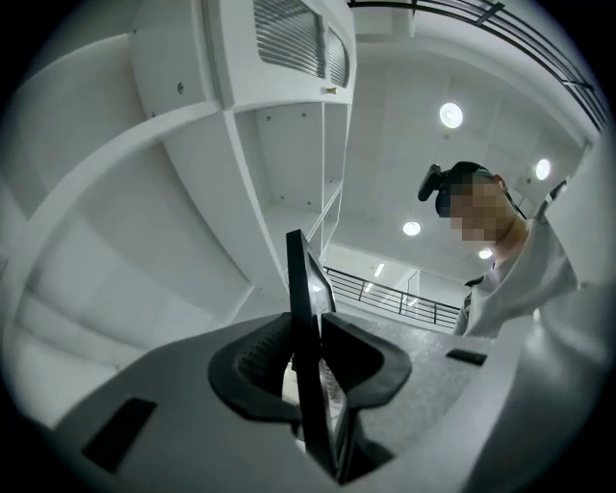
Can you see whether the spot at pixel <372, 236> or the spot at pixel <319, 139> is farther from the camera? spot at pixel <372, 236>
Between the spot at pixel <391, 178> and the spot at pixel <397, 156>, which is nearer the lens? spot at pixel <397, 156>
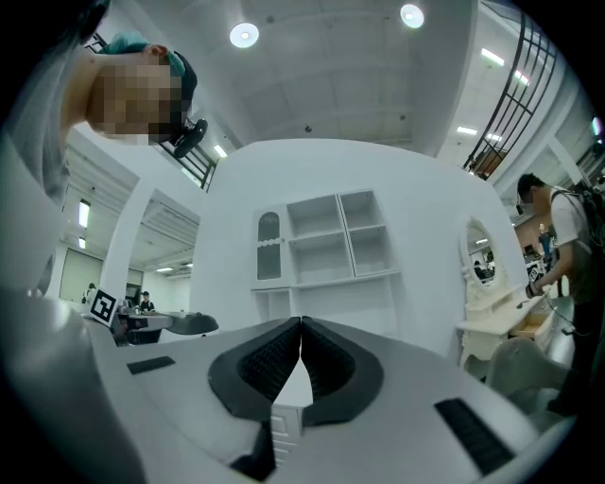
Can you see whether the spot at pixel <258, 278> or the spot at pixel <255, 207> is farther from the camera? spot at pixel <255, 207>
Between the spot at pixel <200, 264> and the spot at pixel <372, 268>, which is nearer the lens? spot at pixel <372, 268>
